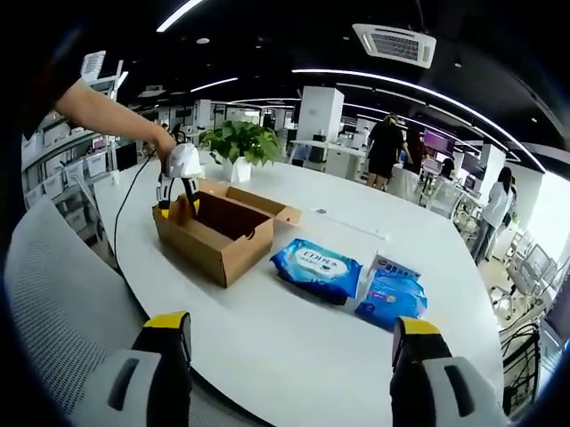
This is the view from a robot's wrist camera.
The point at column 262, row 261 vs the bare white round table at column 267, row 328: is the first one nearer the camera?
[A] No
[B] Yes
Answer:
A
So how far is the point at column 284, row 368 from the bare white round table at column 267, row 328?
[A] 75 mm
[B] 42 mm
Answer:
A
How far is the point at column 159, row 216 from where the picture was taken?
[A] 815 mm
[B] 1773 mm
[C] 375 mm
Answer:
C
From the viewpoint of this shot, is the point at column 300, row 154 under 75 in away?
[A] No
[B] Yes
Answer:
A
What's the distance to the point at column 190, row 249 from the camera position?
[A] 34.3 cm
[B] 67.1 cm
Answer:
A
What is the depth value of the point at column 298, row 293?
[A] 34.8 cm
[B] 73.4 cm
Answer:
A
